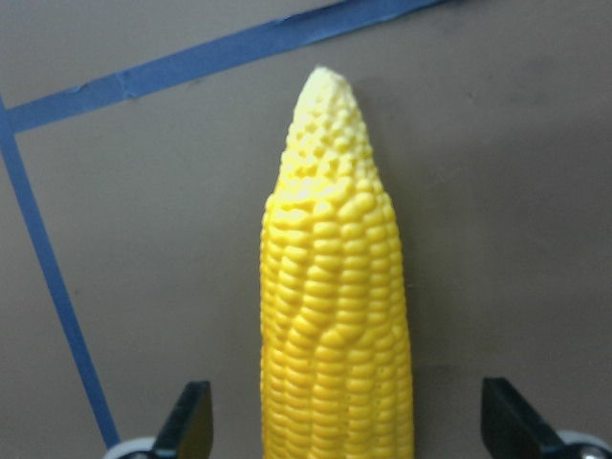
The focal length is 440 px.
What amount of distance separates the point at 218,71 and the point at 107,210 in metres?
0.074

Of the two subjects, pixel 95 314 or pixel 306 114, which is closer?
pixel 306 114

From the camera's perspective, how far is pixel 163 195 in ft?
0.556

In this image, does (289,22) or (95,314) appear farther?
(95,314)

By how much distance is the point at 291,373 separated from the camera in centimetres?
12.2

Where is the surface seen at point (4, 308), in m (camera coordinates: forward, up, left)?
(0.209, -0.038, 0.145)

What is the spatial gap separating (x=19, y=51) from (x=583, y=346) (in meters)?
0.229

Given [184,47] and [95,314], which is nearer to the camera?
[184,47]

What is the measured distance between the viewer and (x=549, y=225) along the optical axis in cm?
13.5

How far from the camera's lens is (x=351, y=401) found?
0.119 m

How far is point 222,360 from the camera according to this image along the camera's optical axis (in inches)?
7.14

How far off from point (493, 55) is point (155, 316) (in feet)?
0.516

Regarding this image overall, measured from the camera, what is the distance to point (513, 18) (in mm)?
124

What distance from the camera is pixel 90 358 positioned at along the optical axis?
0.660 feet

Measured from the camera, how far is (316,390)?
0.119 m

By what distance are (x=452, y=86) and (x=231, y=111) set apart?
0.239 ft

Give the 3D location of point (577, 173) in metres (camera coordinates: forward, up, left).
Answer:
(0.129, 0.016, -0.078)
